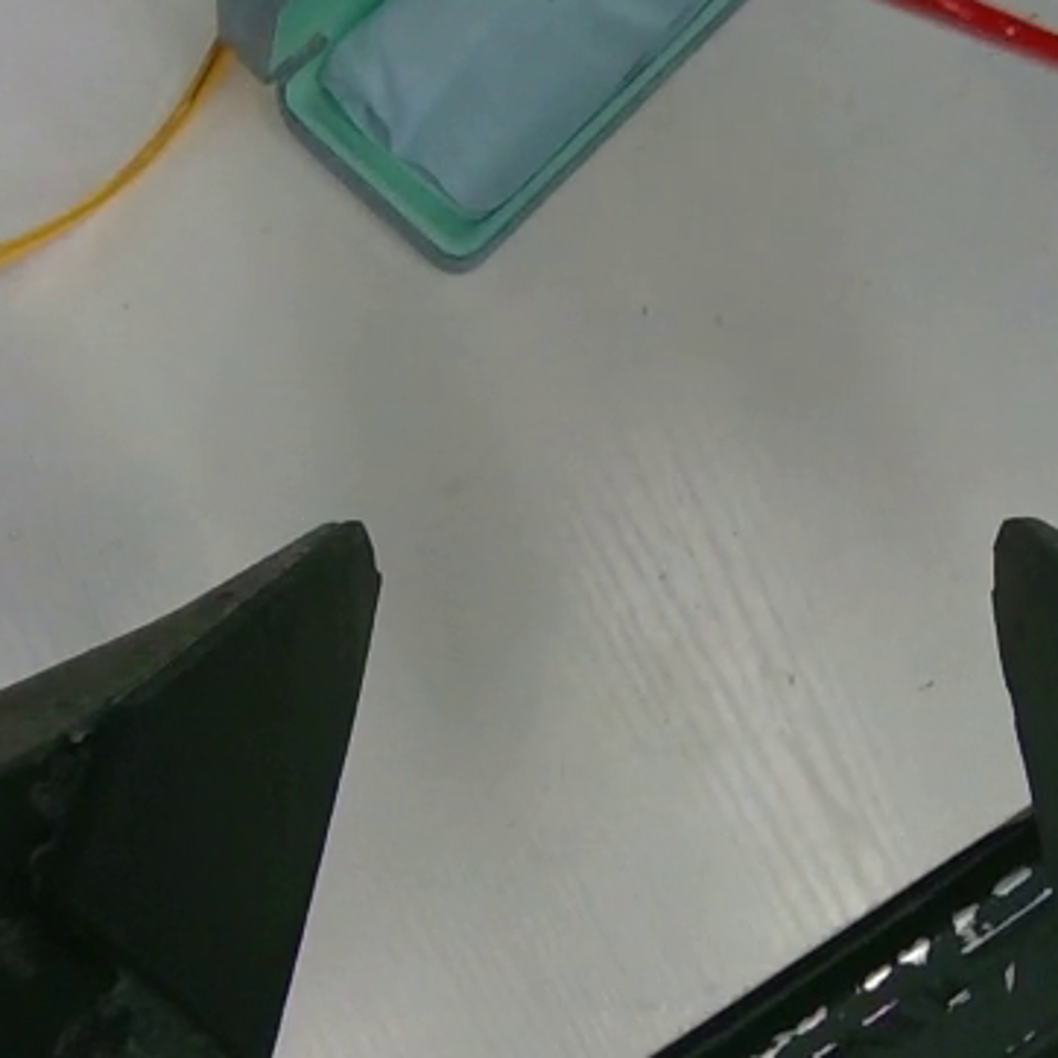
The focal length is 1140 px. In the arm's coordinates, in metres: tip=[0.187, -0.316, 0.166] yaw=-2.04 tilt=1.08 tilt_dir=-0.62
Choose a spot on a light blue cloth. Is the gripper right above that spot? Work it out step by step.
Light blue cloth: at (492, 54)
Where the gripper would land: (530, 582)
Offset right in the picture ≈ -0.014 m
Offset up in the picture ≈ 0.140 m
Picture right, in the arm's axes = (cos(yaw), sin(yaw)) = (cos(-2.04), sin(-2.04)) = (-0.452, -0.892)
Picture up, in the arm's axes = (-sin(yaw), cos(yaw)) = (0.892, -0.452)
Move = offset right * picture right + offset up * picture up = -0.014 * (-0.452, -0.892) + 0.140 * (0.892, -0.452) = (0.131, -0.051) m
New position = tip + move = (0.187, -0.316) + (0.131, -0.051) = (0.318, -0.367) m
Length of the move = sqrt(0.131^2 + (-0.051)^2) = 0.141 m
Lined up (within 0.02 m)? 0.141 >= 0.02, so no
